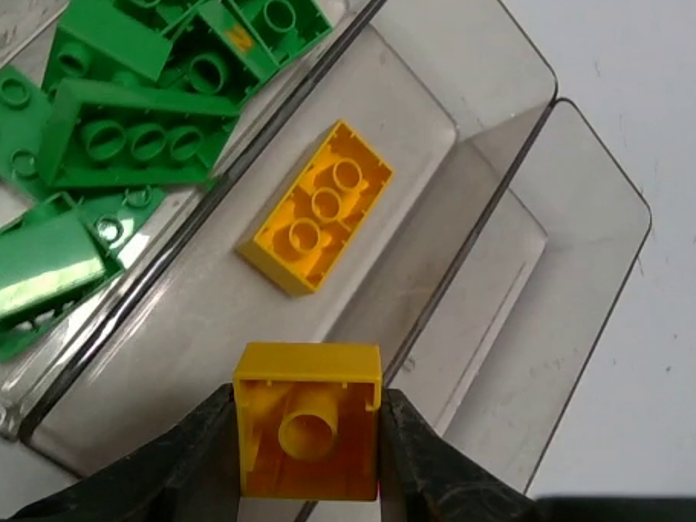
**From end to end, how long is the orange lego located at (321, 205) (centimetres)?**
6.6 centimeters

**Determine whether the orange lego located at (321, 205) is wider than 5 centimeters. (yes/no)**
no

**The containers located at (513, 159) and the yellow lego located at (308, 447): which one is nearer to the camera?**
the yellow lego

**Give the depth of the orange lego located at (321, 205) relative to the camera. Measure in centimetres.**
23.6 centimeters

